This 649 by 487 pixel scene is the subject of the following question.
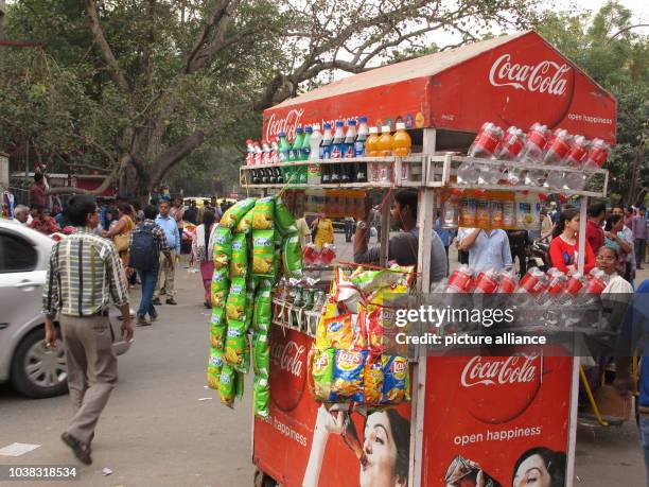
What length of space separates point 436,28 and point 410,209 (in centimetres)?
1407

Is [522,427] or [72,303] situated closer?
[522,427]

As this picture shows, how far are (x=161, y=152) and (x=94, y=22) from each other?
4.24 metres

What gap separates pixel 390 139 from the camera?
11.7ft

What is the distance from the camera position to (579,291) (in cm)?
388

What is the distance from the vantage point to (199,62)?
18.4 metres

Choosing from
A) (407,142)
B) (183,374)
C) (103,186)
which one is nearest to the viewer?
(407,142)

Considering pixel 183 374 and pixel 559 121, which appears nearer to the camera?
pixel 559 121

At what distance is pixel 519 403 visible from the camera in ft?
12.5

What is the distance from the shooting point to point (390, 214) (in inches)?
185

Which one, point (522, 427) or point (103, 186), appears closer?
point (522, 427)

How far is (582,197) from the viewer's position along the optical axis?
407 cm

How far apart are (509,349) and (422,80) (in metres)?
1.48

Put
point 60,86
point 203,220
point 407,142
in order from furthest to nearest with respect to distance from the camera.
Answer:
1. point 60,86
2. point 203,220
3. point 407,142

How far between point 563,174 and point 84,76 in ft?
49.5

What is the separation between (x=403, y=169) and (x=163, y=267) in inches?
363

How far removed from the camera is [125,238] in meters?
11.4

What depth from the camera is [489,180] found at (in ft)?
11.5

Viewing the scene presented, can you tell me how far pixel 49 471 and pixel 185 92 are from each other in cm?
1169

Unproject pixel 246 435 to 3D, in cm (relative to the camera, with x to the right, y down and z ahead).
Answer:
(-63, 155, 562)

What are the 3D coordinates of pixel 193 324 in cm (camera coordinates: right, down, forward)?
(-195, 120, 1036)

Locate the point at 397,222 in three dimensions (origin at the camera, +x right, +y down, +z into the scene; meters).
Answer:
(0.48, -0.14, 4.61)

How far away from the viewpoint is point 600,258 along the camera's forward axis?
5879 millimetres
